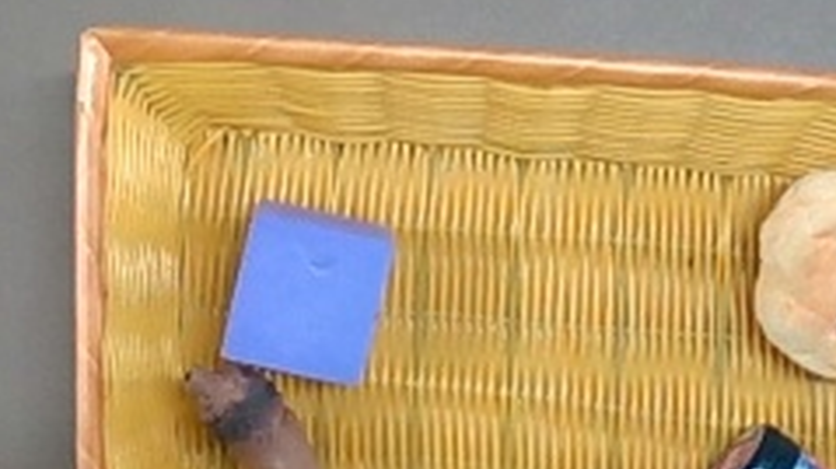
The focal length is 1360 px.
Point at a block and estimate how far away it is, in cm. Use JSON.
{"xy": [313, 267], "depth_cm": 55.5}
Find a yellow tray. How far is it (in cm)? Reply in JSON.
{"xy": [568, 355], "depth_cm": 61.9}
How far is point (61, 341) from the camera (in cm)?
62.4
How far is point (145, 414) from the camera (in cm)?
58.8
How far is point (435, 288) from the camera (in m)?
0.61
